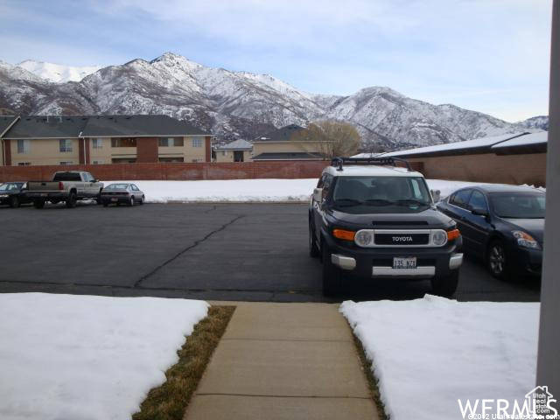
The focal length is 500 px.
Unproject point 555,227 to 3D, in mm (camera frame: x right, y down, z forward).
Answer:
(1485, 97, 2705)

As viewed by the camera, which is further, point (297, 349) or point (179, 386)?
point (297, 349)

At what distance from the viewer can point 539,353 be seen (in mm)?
2875

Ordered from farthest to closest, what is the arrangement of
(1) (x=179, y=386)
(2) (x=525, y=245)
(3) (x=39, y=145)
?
(3) (x=39, y=145), (2) (x=525, y=245), (1) (x=179, y=386)

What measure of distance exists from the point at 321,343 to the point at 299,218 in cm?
1398

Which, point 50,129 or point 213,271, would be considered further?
point 50,129

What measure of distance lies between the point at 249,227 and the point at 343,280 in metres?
7.93

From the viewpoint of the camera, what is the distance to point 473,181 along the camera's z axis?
4012 cm

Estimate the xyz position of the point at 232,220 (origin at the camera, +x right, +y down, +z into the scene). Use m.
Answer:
(-1.77, 0.37, 18.64)

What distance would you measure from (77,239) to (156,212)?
9074 millimetres

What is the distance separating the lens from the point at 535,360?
177 inches

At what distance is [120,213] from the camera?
864 inches

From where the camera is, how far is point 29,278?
8.80 meters

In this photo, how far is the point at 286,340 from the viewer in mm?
5371

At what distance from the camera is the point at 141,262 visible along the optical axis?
10.2m

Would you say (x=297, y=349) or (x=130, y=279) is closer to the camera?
(x=297, y=349)

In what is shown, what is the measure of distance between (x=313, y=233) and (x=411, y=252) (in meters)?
3.49

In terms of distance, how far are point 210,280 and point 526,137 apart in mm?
33004

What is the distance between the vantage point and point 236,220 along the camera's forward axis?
60.1 feet

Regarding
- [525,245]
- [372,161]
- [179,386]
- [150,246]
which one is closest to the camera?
[179,386]

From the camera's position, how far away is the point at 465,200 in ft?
35.1

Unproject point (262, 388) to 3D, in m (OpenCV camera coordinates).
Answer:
(-0.14, 1.48, 4.15)

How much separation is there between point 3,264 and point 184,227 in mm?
6816
